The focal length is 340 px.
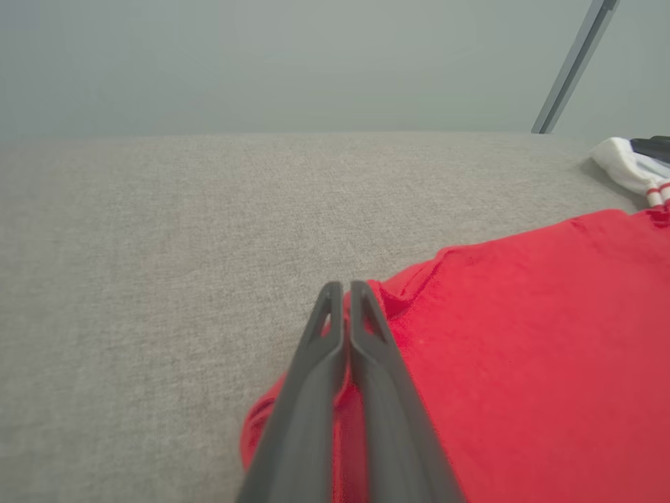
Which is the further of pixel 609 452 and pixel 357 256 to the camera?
pixel 357 256

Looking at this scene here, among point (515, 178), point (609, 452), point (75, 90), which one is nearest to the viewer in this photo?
point (609, 452)

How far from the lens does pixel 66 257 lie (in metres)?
0.139

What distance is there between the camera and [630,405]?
10.6 centimetres

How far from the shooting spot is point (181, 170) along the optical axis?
0.649 ft

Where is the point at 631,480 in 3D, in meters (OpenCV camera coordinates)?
(0.083, 0.065, 0.090)

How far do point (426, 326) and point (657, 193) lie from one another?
0.666 feet

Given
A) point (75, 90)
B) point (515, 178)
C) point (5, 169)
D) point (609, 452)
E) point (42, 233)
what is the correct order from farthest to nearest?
point (75, 90) → point (515, 178) → point (5, 169) → point (42, 233) → point (609, 452)

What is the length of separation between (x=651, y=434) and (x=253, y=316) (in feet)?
0.441

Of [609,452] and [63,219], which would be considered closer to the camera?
[609,452]

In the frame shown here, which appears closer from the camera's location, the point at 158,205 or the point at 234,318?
the point at 234,318

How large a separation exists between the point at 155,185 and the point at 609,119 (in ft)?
2.920

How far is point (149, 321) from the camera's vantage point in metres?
0.120

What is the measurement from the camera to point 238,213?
0.171 m

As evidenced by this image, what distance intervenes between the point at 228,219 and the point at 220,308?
0.178 ft

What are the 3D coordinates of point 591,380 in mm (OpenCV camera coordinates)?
(87, 44, 112)

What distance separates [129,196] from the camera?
17.5 cm

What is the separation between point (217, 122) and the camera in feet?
1.565

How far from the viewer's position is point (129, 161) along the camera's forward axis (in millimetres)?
202

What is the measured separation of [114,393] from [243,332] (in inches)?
1.56

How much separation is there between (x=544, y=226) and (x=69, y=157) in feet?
0.900

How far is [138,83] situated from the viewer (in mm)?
415

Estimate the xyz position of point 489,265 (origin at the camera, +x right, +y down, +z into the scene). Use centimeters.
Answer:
(6.8, 0.6, 15.0)
